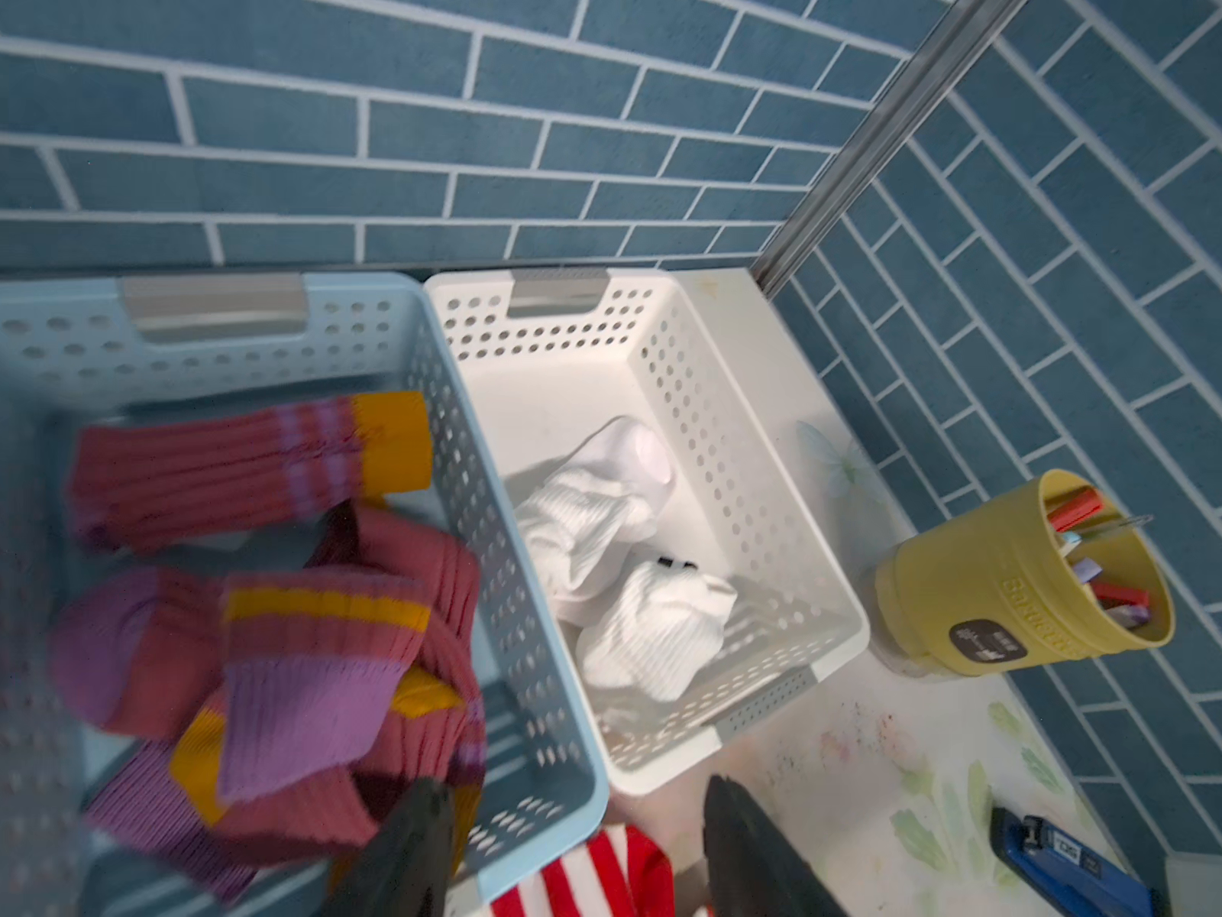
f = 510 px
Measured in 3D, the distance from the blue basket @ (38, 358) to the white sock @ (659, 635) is 13.0 inches.
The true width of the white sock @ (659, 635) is 3.1 inches.
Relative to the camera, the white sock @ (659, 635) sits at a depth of 11.3 inches.
